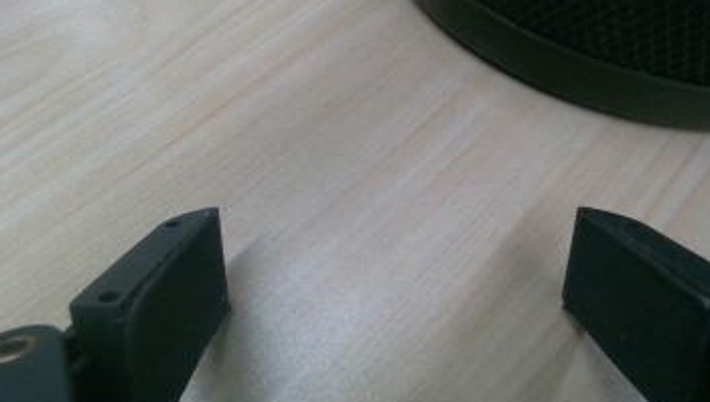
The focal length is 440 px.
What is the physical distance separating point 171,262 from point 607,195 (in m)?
0.13

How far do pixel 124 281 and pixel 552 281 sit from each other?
10.6 centimetres

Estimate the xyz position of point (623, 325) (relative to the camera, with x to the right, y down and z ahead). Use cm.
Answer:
(4.8, 2.2, 7.8)

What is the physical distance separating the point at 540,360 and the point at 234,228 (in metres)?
0.09

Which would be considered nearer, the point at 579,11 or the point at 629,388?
the point at 629,388

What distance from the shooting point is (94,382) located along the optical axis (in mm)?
64

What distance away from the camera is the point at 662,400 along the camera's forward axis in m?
0.07

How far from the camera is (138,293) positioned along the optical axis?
6.7cm

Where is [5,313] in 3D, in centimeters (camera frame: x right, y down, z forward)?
(-9.5, 3.0, 11.7)

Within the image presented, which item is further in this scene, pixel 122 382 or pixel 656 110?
pixel 656 110

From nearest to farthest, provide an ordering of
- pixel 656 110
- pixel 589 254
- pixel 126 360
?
pixel 126 360, pixel 589 254, pixel 656 110

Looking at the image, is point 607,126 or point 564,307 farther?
point 607,126

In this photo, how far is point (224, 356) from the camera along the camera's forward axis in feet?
0.37

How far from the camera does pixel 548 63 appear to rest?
5.81 inches

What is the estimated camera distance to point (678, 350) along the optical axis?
6.5 cm

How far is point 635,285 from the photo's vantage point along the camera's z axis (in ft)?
0.24

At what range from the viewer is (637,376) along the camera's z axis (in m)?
0.07

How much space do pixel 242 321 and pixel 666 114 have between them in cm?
14.9

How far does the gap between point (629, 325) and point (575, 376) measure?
3.5 centimetres

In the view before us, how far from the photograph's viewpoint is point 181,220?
3.55 inches

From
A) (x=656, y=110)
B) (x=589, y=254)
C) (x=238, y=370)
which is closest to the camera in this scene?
(x=589, y=254)

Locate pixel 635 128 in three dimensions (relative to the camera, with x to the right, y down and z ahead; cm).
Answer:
(9.6, -2.5, 14.9)
